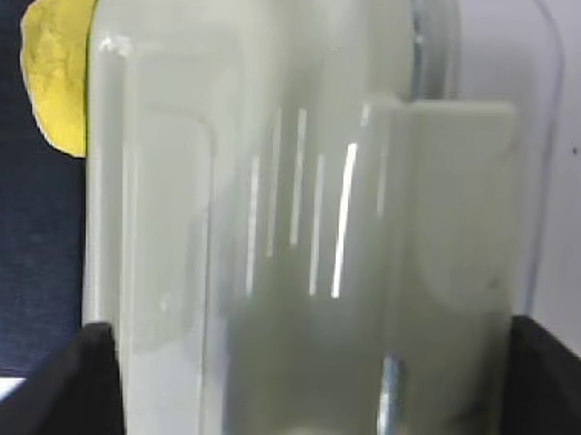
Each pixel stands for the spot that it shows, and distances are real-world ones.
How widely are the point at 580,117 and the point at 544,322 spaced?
0.039 m

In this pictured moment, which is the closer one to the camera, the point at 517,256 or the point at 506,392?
the point at 506,392

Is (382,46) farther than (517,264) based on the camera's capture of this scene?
No

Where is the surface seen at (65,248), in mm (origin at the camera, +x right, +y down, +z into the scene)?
(-103, 14, 347)

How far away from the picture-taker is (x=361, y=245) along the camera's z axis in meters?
0.096

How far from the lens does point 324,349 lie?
0.101m

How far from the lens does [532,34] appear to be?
0.449 feet

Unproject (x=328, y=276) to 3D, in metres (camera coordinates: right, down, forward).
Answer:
(0.005, 0.008, 0.099)

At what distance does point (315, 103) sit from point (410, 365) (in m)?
0.037

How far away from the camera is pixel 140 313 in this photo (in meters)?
0.142

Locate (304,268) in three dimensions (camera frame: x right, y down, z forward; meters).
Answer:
(0.002, 0.007, 0.101)

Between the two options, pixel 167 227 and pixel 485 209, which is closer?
pixel 485 209

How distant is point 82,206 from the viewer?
1.140 feet

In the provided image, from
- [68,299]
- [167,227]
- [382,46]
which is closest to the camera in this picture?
[382,46]

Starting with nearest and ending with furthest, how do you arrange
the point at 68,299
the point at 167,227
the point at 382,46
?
the point at 382,46, the point at 167,227, the point at 68,299

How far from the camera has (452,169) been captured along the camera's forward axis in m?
0.096

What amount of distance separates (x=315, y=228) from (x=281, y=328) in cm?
1.5

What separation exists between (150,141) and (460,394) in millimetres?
67

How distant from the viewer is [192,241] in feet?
0.399

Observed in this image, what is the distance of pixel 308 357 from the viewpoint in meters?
0.102

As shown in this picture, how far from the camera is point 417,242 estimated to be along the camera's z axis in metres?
0.096

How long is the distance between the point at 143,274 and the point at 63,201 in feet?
0.705

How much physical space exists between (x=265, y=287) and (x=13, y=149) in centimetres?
24.5
